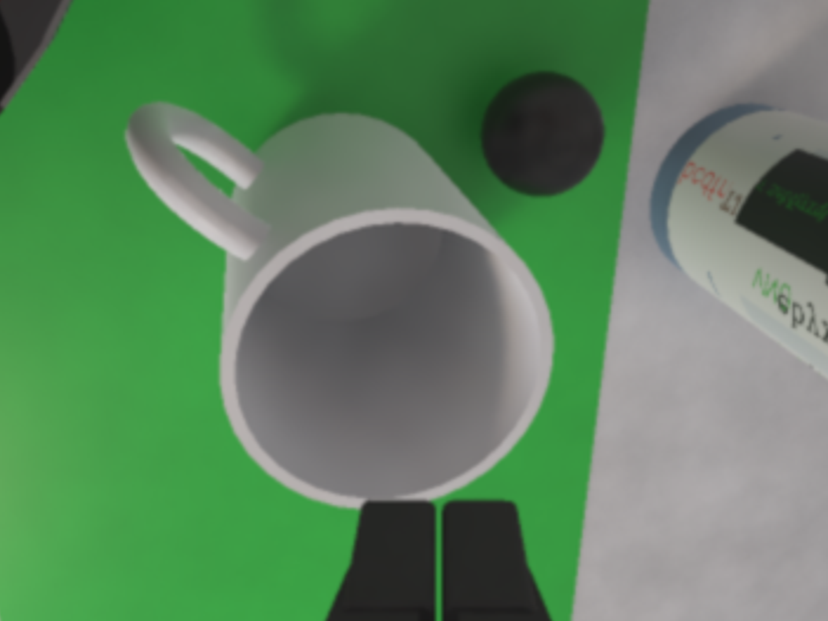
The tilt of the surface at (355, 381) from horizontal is 90°.
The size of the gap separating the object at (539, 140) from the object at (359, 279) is 1.4 centimetres.
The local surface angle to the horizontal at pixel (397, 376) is 90°.
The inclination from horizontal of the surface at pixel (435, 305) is 90°.
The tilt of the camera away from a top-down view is 26°.
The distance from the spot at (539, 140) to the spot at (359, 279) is 8.2 centimetres.
